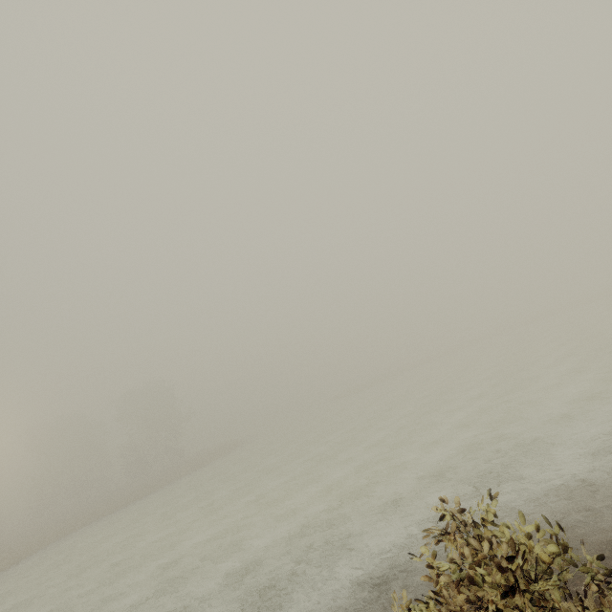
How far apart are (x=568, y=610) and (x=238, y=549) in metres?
12.4

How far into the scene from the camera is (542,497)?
24.6 feet

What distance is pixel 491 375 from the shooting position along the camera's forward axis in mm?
26547

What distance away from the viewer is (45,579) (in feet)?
59.0

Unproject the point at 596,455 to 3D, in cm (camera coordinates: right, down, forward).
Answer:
(797, 411, 841)

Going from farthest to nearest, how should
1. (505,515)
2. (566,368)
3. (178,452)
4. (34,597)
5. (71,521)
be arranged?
(178,452), (71,521), (566,368), (34,597), (505,515)

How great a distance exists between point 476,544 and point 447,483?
8.69 meters

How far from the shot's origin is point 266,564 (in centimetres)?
983

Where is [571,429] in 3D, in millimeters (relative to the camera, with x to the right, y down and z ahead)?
(9173, 4281, 10578)

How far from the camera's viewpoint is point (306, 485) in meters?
16.5

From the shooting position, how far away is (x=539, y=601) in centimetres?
285

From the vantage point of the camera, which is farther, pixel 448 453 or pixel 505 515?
pixel 448 453

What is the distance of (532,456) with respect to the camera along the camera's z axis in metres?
9.79

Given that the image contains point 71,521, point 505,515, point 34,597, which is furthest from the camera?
point 71,521

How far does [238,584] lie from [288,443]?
2355 centimetres

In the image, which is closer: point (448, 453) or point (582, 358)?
point (448, 453)

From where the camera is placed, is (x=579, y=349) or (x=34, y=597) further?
(x=579, y=349)

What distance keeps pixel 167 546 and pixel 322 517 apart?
9.39m

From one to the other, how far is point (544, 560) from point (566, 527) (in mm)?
5184
